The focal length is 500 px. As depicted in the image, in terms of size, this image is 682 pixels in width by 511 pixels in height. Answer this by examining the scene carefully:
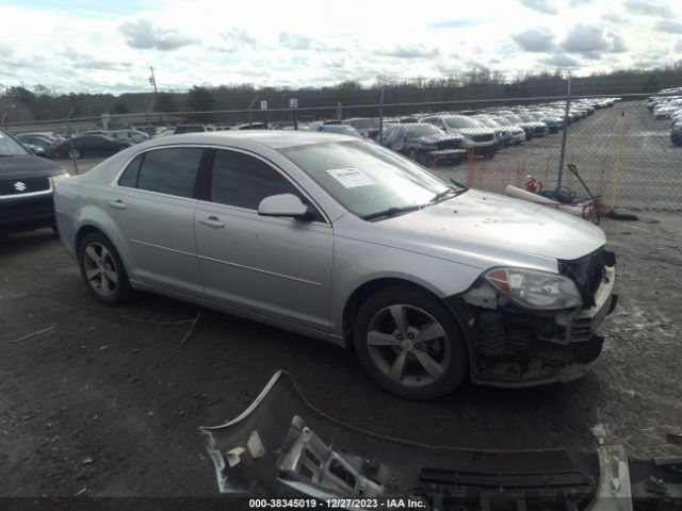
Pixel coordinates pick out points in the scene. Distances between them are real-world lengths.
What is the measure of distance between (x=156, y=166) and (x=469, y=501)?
11.3 feet

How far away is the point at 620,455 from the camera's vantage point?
1.97 metres

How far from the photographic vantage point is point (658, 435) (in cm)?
269

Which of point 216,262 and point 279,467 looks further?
point 216,262

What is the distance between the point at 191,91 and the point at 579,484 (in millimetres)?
18308

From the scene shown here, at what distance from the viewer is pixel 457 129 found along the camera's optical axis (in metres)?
18.0

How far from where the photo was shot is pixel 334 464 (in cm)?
212

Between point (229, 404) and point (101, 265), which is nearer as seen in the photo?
point (229, 404)

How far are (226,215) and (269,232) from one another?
43 cm

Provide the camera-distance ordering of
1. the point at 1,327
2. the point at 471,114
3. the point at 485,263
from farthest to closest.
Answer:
the point at 471,114
the point at 1,327
the point at 485,263

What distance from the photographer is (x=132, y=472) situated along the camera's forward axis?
8.36 feet

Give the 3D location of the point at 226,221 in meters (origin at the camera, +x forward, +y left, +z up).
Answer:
(3.58, 0.82, 0.24)

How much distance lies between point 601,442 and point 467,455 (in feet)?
2.74

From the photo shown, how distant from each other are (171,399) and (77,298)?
239 centimetres

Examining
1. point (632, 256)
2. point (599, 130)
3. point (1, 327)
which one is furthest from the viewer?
point (599, 130)

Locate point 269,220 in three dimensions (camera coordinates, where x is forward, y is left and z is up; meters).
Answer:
(3.40, 0.49, 0.23)

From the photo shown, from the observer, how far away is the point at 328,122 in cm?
1672

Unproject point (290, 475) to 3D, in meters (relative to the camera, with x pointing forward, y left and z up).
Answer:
(1.96, 0.20, -0.86)

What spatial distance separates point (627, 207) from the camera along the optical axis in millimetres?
9102

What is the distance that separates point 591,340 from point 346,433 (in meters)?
1.44

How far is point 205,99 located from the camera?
51.8 ft

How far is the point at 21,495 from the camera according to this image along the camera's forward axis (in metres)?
2.43

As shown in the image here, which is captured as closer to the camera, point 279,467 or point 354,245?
point 279,467
